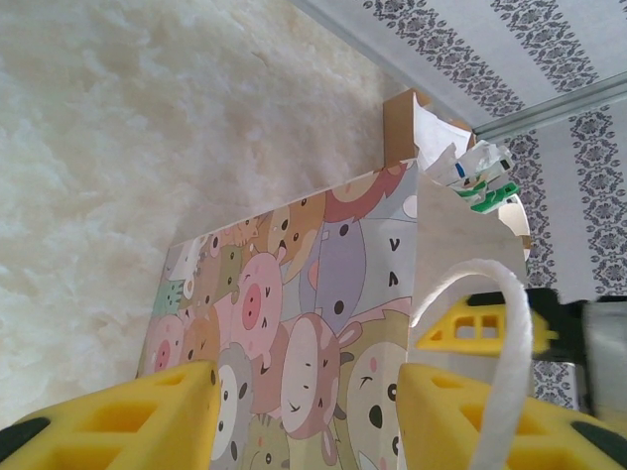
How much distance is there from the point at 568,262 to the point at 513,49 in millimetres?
422

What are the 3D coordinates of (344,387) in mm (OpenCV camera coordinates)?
(12, 57, 146)

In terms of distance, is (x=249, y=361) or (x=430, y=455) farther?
(x=249, y=361)

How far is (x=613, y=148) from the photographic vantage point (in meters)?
0.76

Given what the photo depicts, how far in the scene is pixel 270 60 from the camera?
0.49m

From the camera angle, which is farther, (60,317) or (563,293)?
(563,293)

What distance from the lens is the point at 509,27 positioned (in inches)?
25.26

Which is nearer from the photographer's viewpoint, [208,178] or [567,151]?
[208,178]

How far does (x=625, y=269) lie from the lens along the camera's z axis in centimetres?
71.0

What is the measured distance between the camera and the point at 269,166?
0.46 metres

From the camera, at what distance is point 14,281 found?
0.28 meters

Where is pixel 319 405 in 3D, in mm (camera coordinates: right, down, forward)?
(3, 68, 155)

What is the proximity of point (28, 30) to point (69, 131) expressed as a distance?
86mm

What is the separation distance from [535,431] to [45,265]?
334mm

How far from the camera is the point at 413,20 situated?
627 millimetres

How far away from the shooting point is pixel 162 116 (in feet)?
1.25

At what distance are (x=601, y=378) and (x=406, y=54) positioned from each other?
672 millimetres

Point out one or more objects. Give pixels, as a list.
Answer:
- white handle (510, 304)
